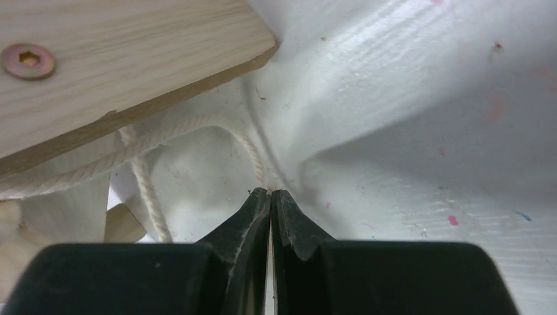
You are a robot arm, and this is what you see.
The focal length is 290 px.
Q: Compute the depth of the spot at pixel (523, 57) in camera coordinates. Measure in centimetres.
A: 8.8 cm, roughly.
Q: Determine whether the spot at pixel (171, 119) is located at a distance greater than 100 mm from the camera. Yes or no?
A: yes
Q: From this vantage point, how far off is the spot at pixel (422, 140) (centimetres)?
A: Roughly 12.1 cm from the viewpoint.
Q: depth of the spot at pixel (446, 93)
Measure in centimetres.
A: 10.7 cm, roughly.
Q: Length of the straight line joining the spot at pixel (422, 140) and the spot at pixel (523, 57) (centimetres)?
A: ~4.4 cm
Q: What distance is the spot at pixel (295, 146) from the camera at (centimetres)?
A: Depth: 17.1 cm.
